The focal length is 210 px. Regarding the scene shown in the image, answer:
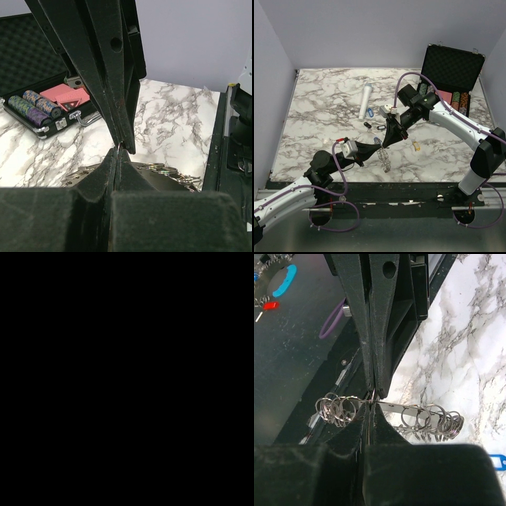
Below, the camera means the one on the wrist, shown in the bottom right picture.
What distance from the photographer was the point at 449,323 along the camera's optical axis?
40.9 cm

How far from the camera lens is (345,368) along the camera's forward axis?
424mm

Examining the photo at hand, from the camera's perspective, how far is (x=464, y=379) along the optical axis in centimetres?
36.1

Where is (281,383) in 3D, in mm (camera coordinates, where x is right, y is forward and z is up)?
(-217, 451, -9)

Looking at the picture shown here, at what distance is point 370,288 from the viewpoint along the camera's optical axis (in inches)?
5.26

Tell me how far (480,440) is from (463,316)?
0.782 ft

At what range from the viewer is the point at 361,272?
0.127 m

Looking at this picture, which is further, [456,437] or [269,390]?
[269,390]

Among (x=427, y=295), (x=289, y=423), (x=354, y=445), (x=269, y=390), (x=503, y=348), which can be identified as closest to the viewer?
(x=354, y=445)

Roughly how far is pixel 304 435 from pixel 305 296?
363 mm

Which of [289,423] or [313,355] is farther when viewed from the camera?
[313,355]

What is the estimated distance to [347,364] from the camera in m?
0.428

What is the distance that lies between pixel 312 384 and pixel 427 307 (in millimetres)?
323

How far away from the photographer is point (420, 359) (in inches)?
15.57

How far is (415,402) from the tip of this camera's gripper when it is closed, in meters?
0.229

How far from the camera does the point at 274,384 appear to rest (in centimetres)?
45.5

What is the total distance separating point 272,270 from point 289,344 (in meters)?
0.297

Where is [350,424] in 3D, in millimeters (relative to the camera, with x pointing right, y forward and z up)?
(-15, 104, -23)

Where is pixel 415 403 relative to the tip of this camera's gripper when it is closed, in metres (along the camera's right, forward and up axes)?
(0.070, 0.217, -0.021)

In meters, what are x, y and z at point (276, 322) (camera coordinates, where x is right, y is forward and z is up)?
(-0.269, 0.532, 0.151)

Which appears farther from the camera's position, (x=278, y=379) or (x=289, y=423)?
(x=278, y=379)

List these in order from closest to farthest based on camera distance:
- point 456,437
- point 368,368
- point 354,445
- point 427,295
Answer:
point 354,445, point 368,368, point 427,295, point 456,437

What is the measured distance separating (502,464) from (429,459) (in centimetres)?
33.5

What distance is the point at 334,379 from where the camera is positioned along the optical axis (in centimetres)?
42.2

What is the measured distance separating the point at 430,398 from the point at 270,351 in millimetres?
391

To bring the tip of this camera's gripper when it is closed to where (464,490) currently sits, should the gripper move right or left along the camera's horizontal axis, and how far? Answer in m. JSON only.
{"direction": "right", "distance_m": 0.018}

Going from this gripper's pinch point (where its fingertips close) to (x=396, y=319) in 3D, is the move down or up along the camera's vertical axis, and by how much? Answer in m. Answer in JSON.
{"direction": "up", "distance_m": 0.065}
